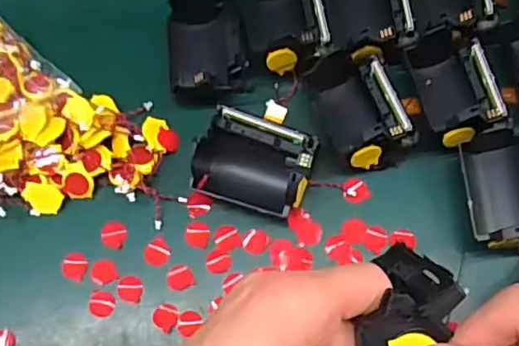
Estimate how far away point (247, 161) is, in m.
0.339
